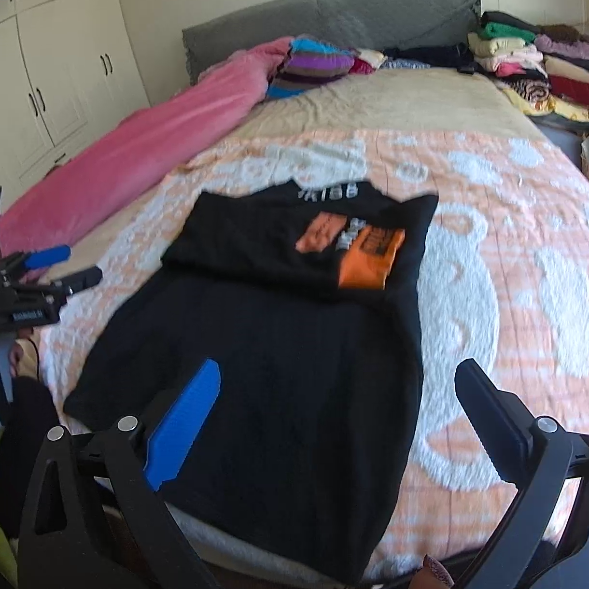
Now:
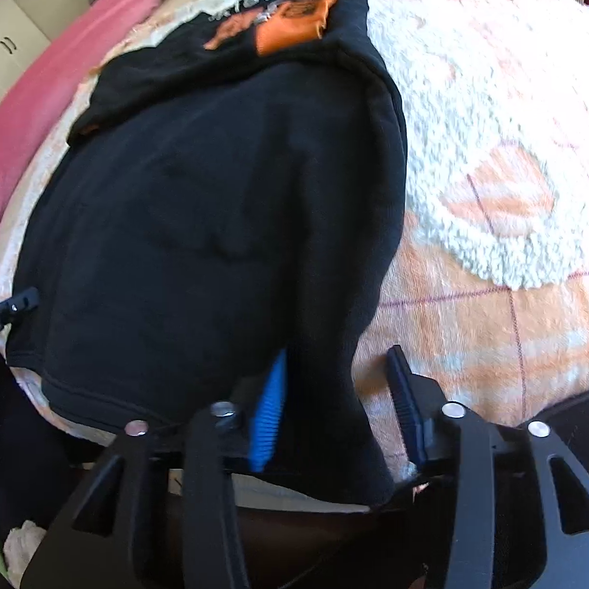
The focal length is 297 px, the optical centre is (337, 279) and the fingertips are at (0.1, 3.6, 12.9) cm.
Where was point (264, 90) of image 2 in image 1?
[339, 330]
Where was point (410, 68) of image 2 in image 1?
[437, 334]
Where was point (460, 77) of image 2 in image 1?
[467, 347]
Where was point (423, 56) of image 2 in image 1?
[449, 321]
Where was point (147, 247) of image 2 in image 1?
[243, 415]
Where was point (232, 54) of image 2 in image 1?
[320, 280]
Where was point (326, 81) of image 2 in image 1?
[380, 337]
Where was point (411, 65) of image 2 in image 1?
[438, 331]
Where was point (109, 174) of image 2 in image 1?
[210, 337]
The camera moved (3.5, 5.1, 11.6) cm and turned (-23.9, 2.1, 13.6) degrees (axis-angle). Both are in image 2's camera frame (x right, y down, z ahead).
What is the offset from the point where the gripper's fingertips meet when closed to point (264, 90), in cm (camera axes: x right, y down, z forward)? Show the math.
In image 1: (339, 330)
Lens distortion: too large to triangulate
Depth ≈ 15.5 cm
Right of the camera ≈ -4.6 cm
Down from the camera ≈ -11.9 cm
From the fingertips = (right, down, depth) - fingertips = (-4.6, -11.9, 15.5) - (0.1, 3.6, 12.9) = (-4.7, -15.5, 2.6) cm
Between the fingers? no
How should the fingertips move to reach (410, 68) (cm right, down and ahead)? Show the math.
In image 1: (437, 334)
Lens distortion: too large to triangulate
Depth ≈ 14.8 cm
Right of the camera ≈ 4.6 cm
Down from the camera ≈ -13.3 cm
From the fingertips = (right, down, depth) - fingertips = (4.6, -13.3, 14.8) - (0.1, 3.6, 12.9) = (4.5, -16.9, 1.9) cm
Between the fingers? no
